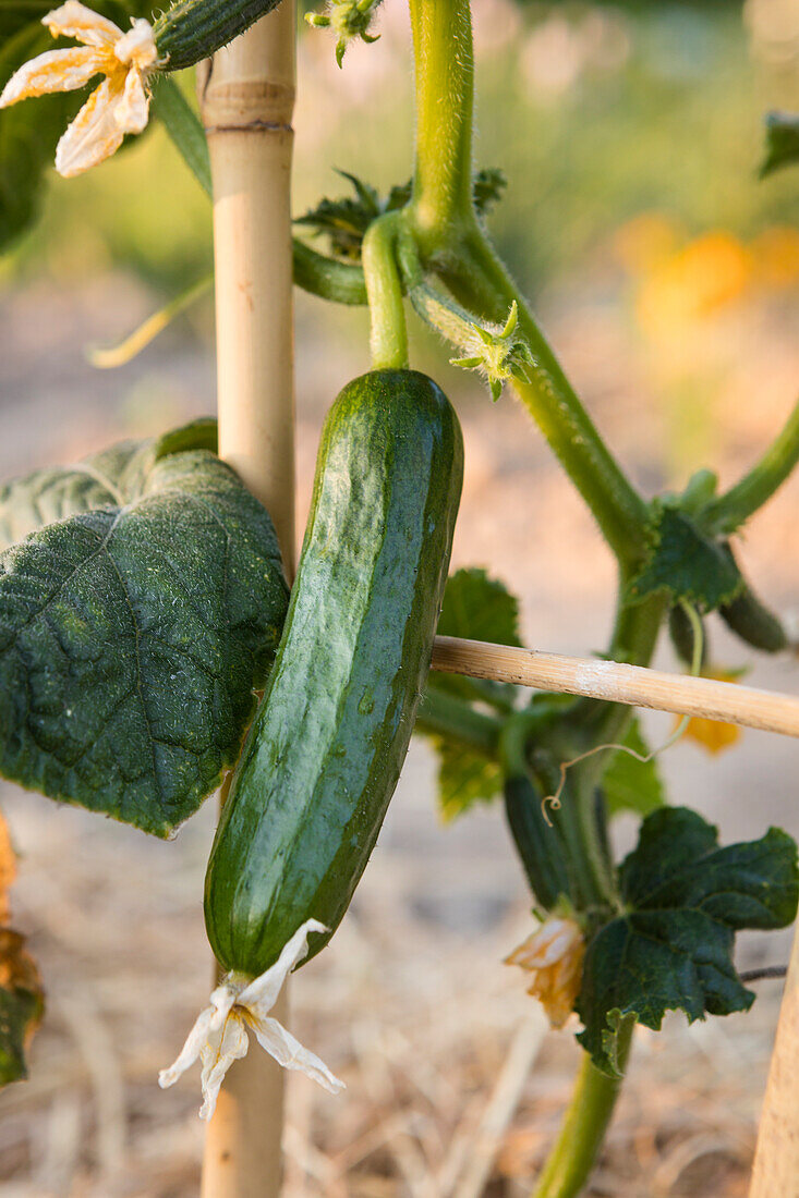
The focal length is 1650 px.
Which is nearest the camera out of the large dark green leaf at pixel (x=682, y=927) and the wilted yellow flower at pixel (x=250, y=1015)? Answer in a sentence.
Between the large dark green leaf at pixel (x=682, y=927) and the wilted yellow flower at pixel (x=250, y=1015), the one that comes first in depth is the wilted yellow flower.
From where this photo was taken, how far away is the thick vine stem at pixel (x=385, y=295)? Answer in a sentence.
The picture puts the thick vine stem at pixel (x=385, y=295) at a depth of 36.0 cm.
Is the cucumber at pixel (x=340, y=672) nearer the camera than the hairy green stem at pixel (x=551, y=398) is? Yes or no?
yes
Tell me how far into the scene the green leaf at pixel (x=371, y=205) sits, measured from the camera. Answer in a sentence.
In this image, the depth of the green leaf at pixel (x=371, y=205) is roughly 40.2 cm.
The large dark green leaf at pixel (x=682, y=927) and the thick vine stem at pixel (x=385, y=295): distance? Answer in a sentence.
The estimated distance from the thick vine stem at pixel (x=385, y=295) to the large dark green leaf at pixel (x=682, y=927) is 16.6 cm.
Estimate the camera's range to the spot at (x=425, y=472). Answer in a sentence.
The z-distance from the camera to the spot at (x=425, y=472) is 35.1 cm.
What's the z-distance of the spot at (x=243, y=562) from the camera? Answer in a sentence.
The spot at (x=243, y=562) has a depth from the camera of 36.2 cm.
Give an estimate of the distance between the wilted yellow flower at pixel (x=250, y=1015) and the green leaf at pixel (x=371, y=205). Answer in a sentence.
The wilted yellow flower at pixel (x=250, y=1015) and the green leaf at pixel (x=371, y=205) are 19.6 cm apart.
